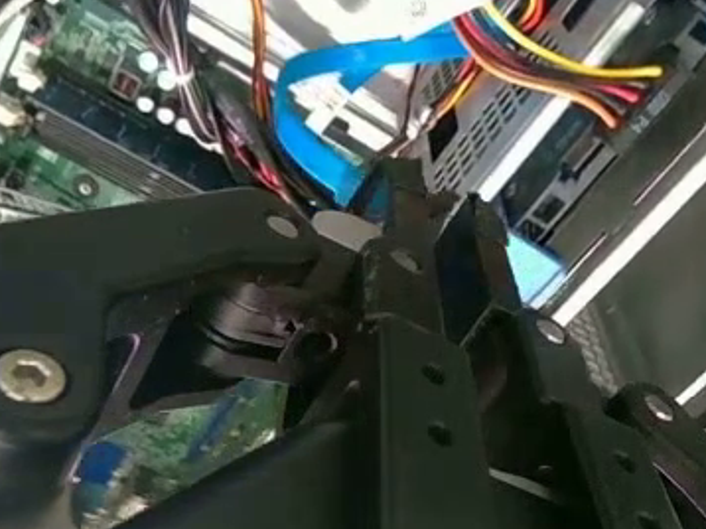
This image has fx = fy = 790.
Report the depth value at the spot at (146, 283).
8.8cm
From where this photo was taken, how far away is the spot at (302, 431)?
8.4cm
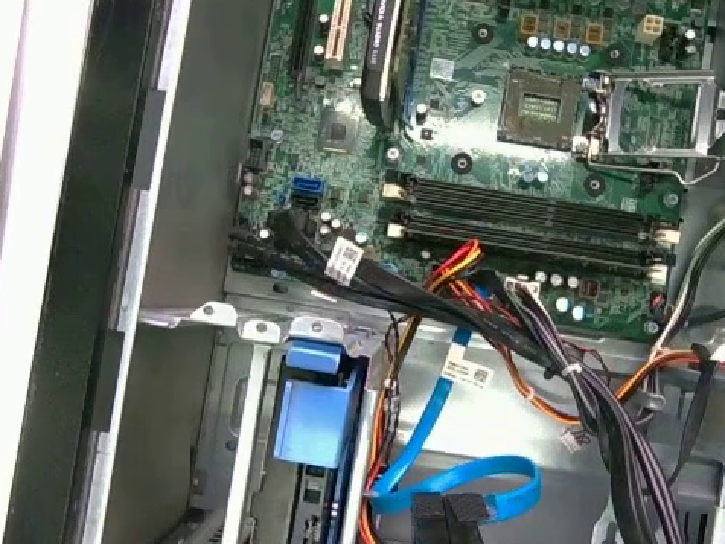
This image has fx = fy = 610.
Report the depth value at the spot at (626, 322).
32.8cm
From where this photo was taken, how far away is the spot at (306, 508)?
20.2cm
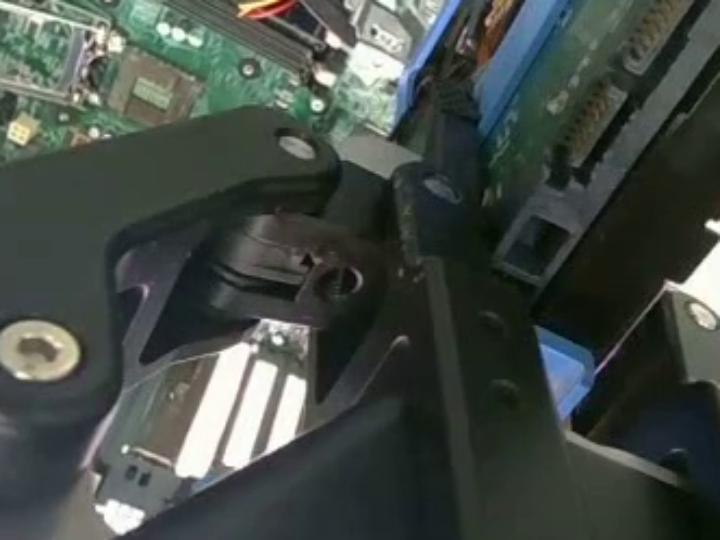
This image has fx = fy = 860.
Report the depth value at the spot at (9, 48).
45.7cm
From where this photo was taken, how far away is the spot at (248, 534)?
6.7cm
